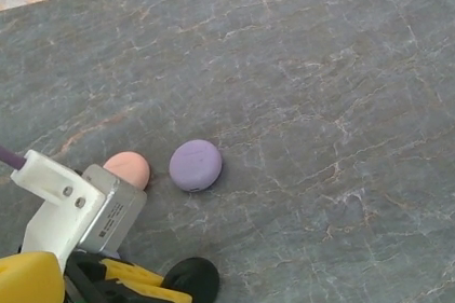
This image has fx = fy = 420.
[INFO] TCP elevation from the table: 23.8 centimeters
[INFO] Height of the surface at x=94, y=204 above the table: 14.9 centimeters
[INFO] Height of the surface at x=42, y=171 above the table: 16.1 centimeters
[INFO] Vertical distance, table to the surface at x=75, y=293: 12.2 centimeters
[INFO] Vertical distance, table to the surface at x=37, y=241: 14.3 centimeters
